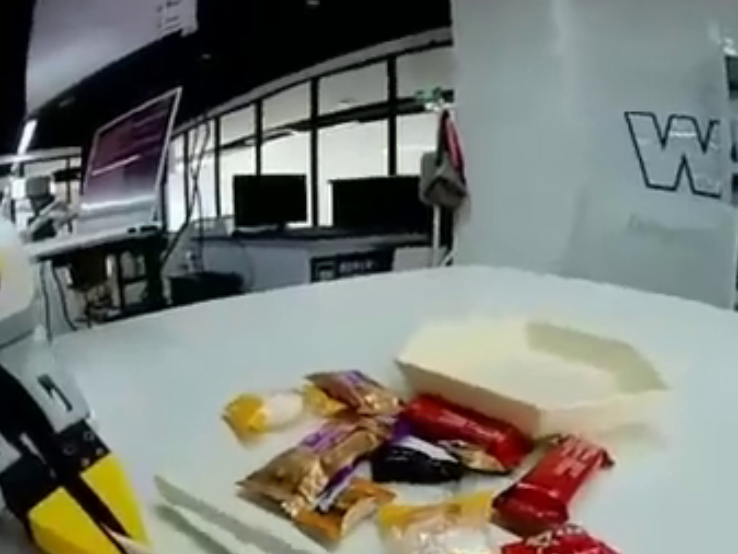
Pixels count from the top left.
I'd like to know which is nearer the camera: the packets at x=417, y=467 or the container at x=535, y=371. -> the packets
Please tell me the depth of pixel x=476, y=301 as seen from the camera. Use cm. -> 72.2 cm
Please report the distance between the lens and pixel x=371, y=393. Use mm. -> 300 mm
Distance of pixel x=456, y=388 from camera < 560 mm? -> yep
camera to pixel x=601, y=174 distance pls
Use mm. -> 2404 mm
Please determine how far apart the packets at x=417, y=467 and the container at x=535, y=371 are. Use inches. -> 7.5 in
